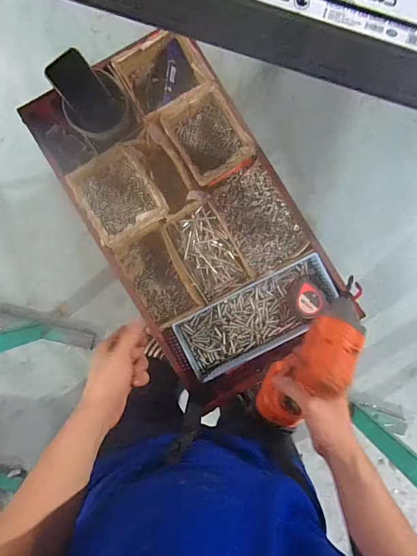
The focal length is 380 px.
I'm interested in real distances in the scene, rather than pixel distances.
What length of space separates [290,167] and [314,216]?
0.225 m

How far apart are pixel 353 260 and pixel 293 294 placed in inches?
32.62

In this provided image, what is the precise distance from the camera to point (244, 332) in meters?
0.729

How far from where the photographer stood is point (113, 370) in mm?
464

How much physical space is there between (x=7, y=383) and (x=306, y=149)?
4.649 ft

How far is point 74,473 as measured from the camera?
1.317 ft

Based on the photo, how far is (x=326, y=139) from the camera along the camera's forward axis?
142.3 cm

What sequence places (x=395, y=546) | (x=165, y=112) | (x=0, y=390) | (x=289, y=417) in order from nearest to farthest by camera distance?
(x=395, y=546), (x=289, y=417), (x=165, y=112), (x=0, y=390)

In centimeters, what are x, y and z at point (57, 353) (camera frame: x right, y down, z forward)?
(-54.6, 27.5, 136.5)

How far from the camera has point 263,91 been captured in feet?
4.664

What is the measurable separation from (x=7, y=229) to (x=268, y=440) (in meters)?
1.237

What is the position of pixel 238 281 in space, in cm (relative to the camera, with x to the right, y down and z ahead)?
(5.6, 0.6, 71.6)

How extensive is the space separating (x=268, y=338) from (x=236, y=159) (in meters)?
0.343

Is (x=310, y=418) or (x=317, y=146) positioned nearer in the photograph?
(x=310, y=418)

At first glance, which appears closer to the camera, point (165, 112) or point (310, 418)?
point (310, 418)

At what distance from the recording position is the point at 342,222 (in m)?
1.460

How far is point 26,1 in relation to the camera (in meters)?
1.363

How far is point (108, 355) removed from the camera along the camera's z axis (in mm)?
470

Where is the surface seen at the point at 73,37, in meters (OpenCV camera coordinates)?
(-0.492, -0.876, 1.372)

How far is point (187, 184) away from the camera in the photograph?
70.8 cm

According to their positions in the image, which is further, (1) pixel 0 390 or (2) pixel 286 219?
(1) pixel 0 390

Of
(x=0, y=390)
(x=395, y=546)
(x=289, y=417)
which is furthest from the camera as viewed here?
(x=0, y=390)

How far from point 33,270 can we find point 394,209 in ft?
4.519
